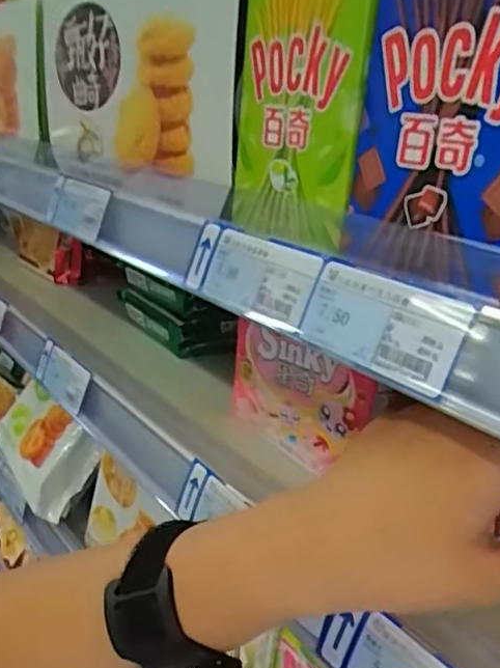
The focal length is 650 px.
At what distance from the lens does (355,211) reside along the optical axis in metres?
0.285

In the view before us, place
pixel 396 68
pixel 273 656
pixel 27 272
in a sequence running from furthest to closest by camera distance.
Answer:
pixel 27 272, pixel 273 656, pixel 396 68

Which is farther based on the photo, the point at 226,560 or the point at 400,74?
the point at 226,560

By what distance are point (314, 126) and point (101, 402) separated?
29.6 cm

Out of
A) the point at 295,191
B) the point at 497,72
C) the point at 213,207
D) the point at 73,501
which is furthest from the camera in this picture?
the point at 73,501

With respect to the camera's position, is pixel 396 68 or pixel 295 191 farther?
pixel 295 191

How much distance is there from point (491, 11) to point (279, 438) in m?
0.301

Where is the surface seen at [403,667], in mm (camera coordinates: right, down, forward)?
(66, 144, 282)

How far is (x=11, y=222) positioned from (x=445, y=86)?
0.926m

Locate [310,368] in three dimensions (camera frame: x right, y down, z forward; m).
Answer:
(0.039, 0.022, 0.417)

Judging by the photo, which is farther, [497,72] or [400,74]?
[400,74]

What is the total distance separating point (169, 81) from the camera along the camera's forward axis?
393mm

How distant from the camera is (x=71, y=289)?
0.839m

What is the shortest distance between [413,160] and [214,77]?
0.171 meters

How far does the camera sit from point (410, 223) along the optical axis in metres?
0.260

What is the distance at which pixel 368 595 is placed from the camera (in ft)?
0.820

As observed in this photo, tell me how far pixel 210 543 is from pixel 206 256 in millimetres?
149

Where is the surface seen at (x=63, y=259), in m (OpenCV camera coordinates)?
(-0.254, -0.101, 0.887)

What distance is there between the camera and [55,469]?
0.669m

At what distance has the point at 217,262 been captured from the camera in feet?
1.137

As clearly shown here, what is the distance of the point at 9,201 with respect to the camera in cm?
61.9

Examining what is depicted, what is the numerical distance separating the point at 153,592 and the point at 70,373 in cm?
31.0

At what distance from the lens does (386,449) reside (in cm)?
27.2
